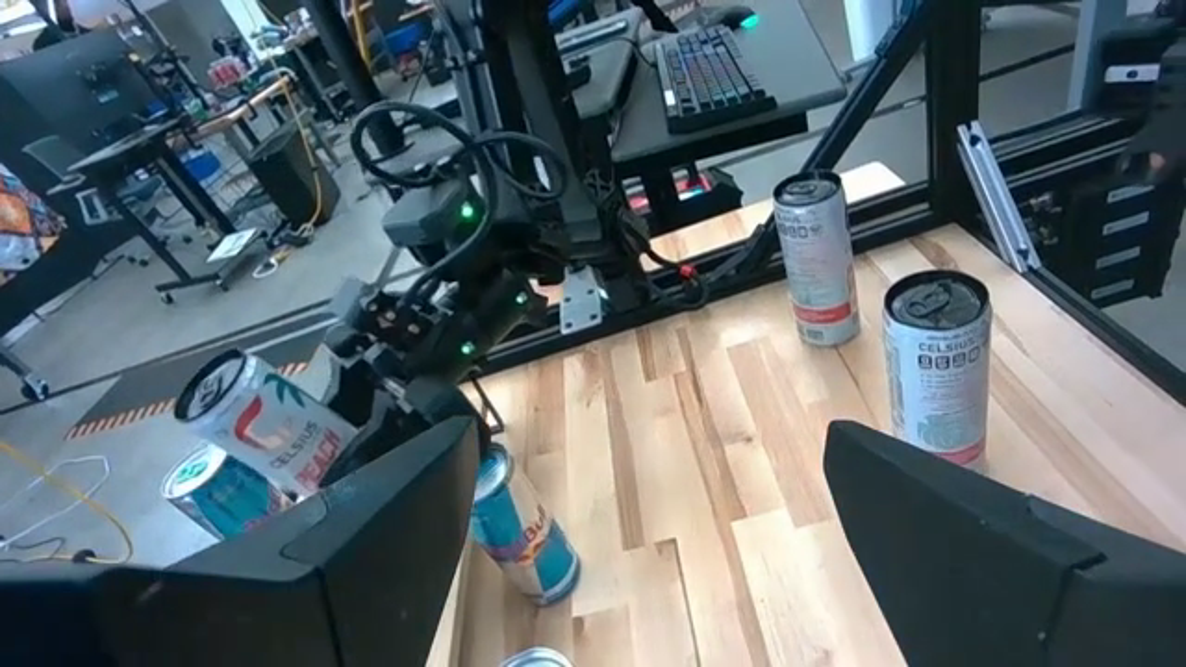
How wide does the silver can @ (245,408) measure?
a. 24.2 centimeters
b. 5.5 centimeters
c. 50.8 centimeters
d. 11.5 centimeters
b
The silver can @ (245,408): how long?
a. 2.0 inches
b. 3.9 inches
b
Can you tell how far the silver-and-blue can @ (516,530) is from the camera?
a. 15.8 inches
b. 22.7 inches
a
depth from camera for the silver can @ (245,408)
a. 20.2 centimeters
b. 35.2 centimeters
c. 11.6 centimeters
b
